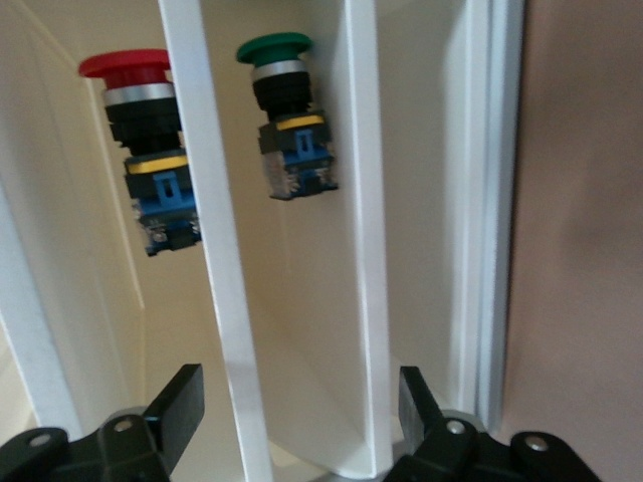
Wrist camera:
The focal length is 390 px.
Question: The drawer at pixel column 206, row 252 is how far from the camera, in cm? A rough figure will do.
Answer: 14 cm

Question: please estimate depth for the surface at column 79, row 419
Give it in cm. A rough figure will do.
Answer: 14 cm

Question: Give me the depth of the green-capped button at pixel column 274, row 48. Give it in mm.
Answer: 181 mm

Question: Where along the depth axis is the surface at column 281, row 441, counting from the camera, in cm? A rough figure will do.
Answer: 25 cm

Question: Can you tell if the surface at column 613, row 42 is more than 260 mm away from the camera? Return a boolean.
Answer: False

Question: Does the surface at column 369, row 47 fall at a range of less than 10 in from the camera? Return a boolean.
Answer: True

